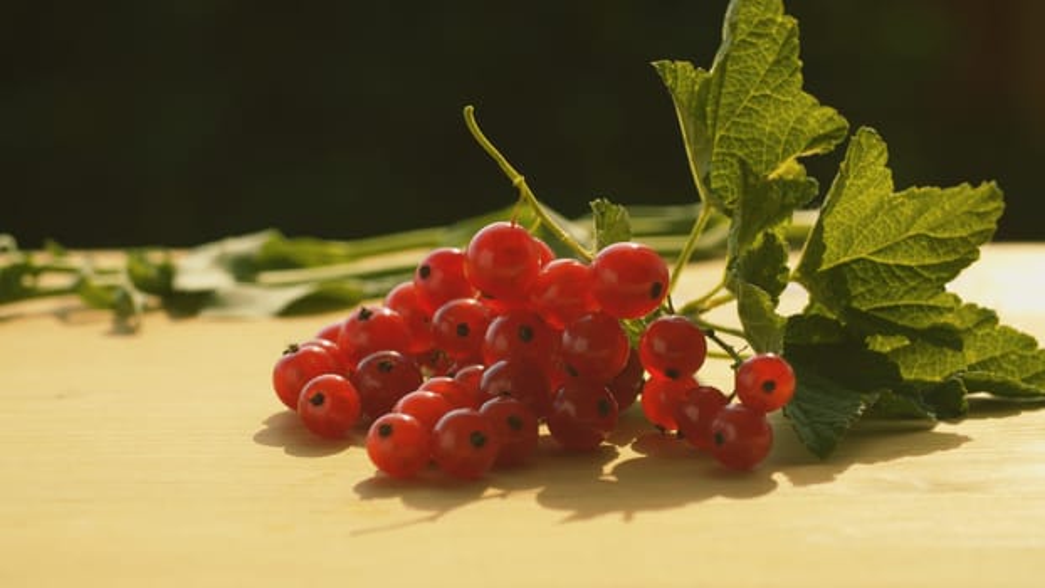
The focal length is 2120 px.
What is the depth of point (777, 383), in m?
0.256
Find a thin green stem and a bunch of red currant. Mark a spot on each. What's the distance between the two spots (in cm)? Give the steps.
Thin green stem: pixel (523, 187), depth ≈ 26.8 cm
Bunch of red currant: pixel (525, 363), depth ≈ 26.9 cm
Gap across the image ≈ 2.2 cm
Depth gap = 26.9 - 26.8 = 0.1 cm
Total distance = √(gap across the image² + depth gap²) = √(2.2² + 0.1²) = 2.2 cm
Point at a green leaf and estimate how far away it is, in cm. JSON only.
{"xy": [894, 242], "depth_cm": 27.0}
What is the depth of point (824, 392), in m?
0.269
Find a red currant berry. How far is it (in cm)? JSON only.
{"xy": [503, 261], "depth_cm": 26.8}
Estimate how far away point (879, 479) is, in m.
0.252
